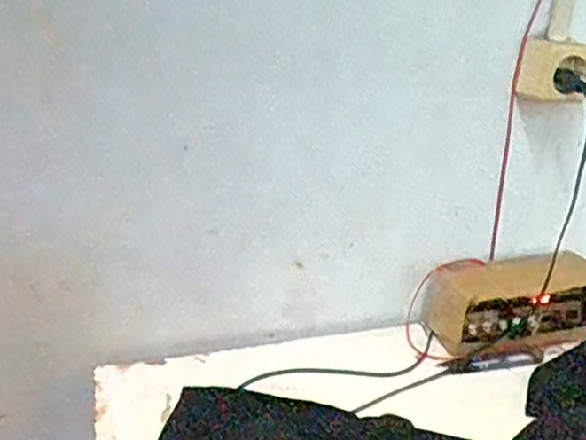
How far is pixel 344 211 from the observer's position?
0.711 m

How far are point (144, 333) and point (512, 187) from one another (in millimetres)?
442

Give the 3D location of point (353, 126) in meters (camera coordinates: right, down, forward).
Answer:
(0.062, -0.096, 0.674)

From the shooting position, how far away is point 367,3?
628 millimetres

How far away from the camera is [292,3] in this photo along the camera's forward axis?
0.582 metres

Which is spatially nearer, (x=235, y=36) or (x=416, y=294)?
(x=235, y=36)

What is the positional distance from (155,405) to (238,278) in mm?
153

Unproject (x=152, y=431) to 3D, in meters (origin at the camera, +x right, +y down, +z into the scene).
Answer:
(-0.130, 0.195, 0.601)

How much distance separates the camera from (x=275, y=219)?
2.217ft

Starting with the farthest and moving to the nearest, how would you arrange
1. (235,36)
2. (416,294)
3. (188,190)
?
(416,294), (188,190), (235,36)

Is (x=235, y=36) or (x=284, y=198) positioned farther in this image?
(x=284, y=198)

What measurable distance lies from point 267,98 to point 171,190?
0.403 feet

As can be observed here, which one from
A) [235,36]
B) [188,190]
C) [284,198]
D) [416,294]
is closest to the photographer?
[235,36]

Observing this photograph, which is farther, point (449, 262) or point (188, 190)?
point (449, 262)

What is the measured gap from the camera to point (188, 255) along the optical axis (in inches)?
25.71

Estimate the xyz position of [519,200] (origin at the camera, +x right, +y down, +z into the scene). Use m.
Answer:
(0.256, -0.023, 0.749)

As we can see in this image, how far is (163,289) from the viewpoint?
68.3cm

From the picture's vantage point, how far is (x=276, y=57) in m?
0.592

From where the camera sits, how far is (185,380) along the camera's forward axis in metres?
0.650

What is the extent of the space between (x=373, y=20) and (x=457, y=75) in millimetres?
115

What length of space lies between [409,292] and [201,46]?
384mm

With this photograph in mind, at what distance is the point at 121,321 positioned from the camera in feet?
2.331

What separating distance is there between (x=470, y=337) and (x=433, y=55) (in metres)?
0.299
